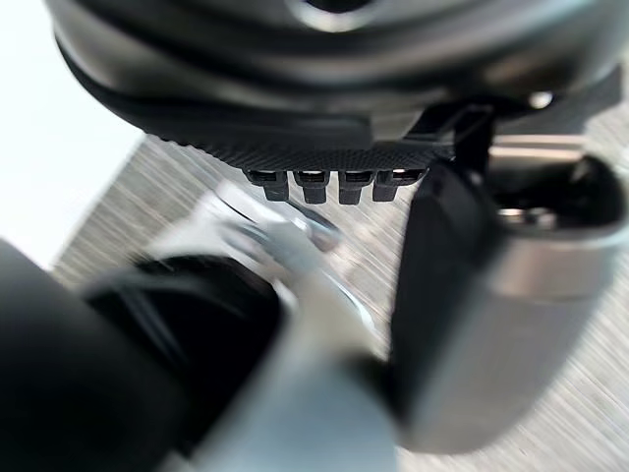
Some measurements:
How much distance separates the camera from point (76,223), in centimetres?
Approximately 63.8 centimetres
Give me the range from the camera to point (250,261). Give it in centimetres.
Approximately 12.7 centimetres
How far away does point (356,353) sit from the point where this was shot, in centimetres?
Approximately 7.1 centimetres
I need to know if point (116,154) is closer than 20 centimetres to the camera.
Nope
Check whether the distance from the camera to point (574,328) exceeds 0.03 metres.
Yep
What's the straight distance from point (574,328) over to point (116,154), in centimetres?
Approximately 71.3 centimetres
